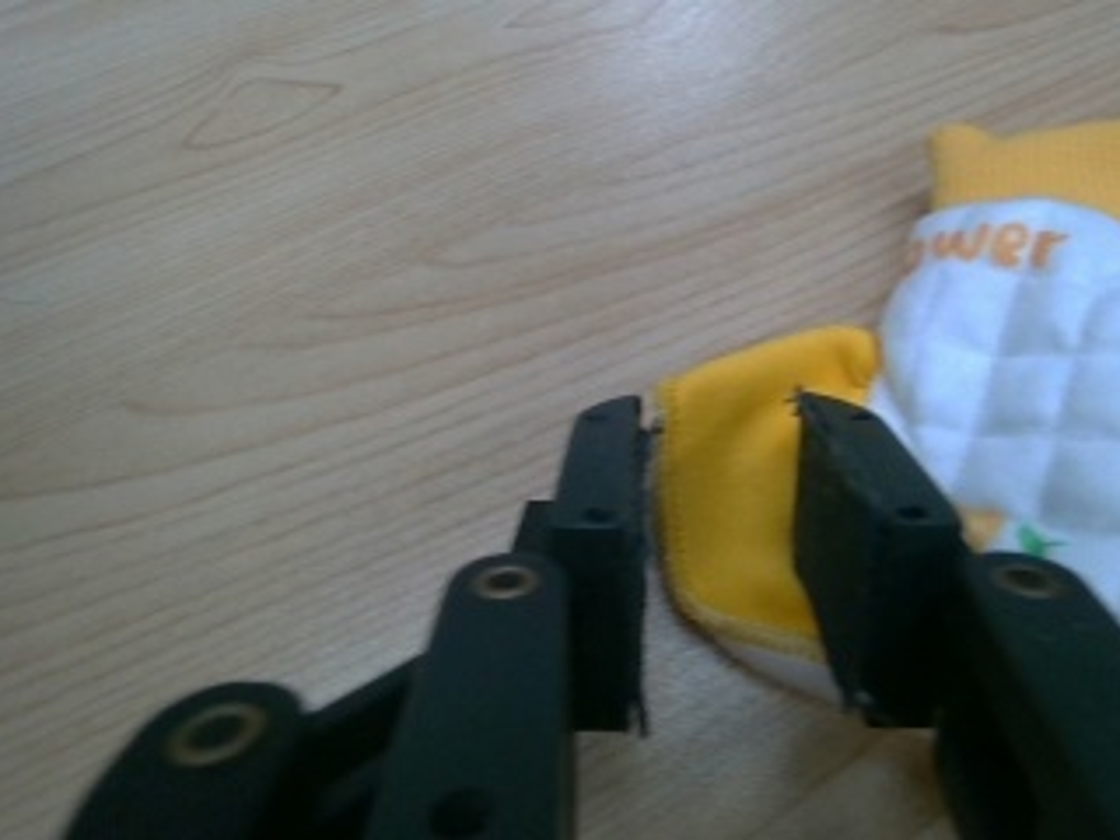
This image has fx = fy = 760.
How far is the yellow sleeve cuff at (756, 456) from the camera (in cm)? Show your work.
Actual span: about 3.9 cm
Edge pixels: (728, 647), (773, 342)
Apparent span = sqrt((773 - 728)^2 + (647 - 342)^2) = 308 px
Depth = focal length * actual span / apparent span = 760 * 3.9 / 308 = 9.6 cm
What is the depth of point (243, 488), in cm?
11.4
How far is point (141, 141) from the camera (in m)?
0.145
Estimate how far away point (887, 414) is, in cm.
9.4
